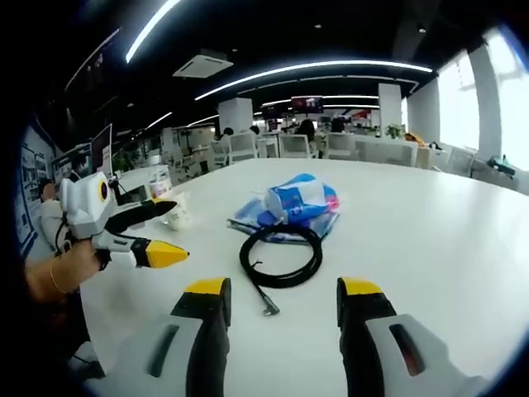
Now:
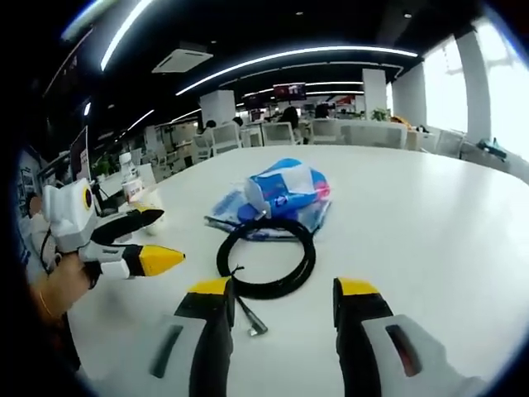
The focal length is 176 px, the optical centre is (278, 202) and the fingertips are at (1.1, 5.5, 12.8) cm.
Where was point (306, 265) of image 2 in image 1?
[314, 264]
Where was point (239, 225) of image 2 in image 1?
[259, 228]
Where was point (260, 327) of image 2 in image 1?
[274, 309]
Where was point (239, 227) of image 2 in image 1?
[259, 230]
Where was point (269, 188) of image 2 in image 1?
[287, 198]
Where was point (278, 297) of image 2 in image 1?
[290, 287]
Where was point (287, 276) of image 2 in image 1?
[297, 271]
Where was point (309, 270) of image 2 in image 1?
[316, 268]
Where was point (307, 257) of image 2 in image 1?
[316, 257]
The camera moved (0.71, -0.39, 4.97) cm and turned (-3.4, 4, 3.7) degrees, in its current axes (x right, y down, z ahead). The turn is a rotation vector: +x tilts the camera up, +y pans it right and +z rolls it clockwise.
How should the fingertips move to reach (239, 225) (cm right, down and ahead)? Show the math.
Same point in image 1: (259, 228)
Lens distortion: small
Corrected for the turn = (259, 228) rotated by (3.4, -4, -3.7) degrees = (248, 219)
Disparity in x = 248 - 239 = 9 px, too small to triangulate
Depth by eye: about 28.1 cm
Right of the camera: about -6.4 cm
Down from the camera: about 3.7 cm
Offset = (right, down, depth) - fingertips = (-6.4, 3.7, 28.1) - (1.1, 5.5, 12.8) = (-7.5, -1.8, 15.3) cm
Between the fingers? no
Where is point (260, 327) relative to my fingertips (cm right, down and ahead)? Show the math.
Same point in image 1: (274, 309)
Lens distortion: too large to triangulate
Depth by eye: about 13.4 cm
Right of the camera: about -1.7 cm
Down from the camera: about 11.8 cm
Offset = (right, down, depth) - fingertips = (-1.7, 11.8, 13.4) - (1.1, 5.5, 12.8) = (-2.8, 6.3, 0.6) cm
Between the fingers? no
